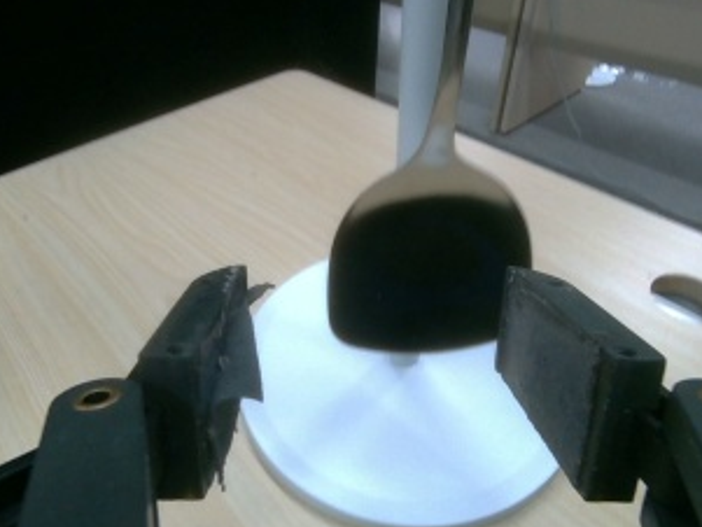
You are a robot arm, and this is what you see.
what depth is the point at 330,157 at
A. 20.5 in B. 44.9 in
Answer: A.
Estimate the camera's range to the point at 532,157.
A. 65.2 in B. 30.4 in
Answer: A.
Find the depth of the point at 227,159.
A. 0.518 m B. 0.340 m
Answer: A.
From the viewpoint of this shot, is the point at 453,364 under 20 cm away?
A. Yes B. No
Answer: B.
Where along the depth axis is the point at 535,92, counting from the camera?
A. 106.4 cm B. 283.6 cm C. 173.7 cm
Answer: C.
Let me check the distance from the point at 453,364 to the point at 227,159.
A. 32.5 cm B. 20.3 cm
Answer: A.
